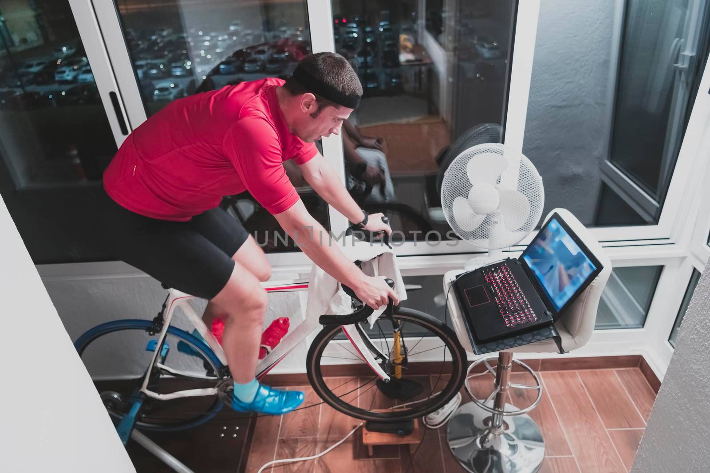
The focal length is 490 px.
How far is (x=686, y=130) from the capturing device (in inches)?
72.9

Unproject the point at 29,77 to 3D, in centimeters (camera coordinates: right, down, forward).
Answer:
(-116, -57, 174)

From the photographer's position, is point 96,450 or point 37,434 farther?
point 96,450

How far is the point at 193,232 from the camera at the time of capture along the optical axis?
5.11 feet

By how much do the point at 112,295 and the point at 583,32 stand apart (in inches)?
90.2

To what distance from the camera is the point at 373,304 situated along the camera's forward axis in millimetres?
1412

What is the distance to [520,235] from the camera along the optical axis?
1.63 metres

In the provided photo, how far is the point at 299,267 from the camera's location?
2066 mm

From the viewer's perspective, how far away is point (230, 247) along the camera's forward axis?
5.75ft

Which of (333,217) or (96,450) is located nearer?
(96,450)

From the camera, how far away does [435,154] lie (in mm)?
1970

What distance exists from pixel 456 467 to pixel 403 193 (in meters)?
1.11

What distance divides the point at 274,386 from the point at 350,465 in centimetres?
56

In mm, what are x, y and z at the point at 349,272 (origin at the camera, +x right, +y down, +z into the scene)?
(-14, 102, 1375)

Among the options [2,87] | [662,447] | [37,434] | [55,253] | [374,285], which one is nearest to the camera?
[37,434]

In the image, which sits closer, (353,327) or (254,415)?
(353,327)

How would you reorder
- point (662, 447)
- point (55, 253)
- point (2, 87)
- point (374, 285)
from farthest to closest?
1. point (55, 253)
2. point (2, 87)
3. point (374, 285)
4. point (662, 447)

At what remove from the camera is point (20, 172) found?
1887 millimetres

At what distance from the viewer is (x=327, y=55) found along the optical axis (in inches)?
50.5

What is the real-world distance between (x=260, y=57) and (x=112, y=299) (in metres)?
1.20

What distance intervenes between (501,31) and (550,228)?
2.30ft

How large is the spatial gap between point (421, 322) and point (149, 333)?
3.33 ft

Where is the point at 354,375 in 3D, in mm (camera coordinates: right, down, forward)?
(-1, 659, 2318)
